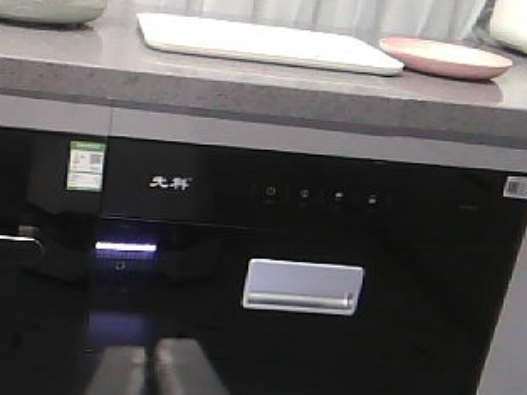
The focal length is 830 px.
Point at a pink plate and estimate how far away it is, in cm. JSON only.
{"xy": [440, 57], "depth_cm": 121.2}
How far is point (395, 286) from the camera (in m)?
1.154
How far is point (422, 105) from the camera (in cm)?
104.7
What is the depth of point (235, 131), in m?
1.047
